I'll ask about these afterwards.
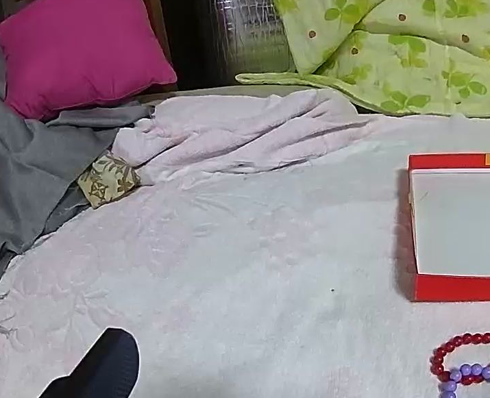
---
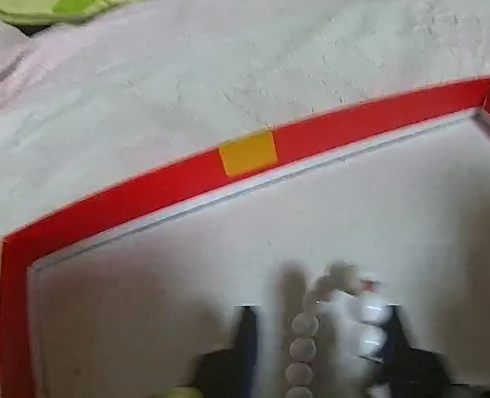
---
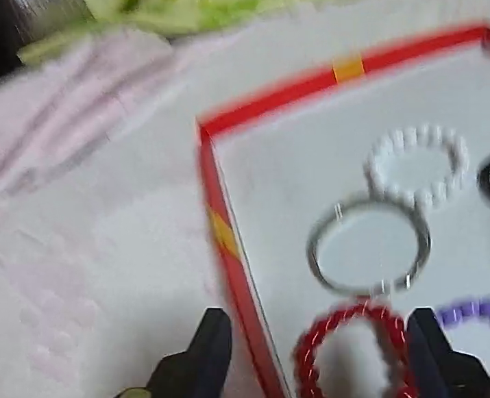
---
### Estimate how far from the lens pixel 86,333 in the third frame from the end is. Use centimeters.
42.9

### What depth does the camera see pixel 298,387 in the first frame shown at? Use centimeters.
31.9

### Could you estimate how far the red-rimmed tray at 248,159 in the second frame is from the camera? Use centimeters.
19.1

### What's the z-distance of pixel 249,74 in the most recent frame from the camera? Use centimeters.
43.7

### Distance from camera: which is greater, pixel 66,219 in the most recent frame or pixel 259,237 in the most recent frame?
pixel 66,219 in the most recent frame

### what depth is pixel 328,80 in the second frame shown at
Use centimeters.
25.5

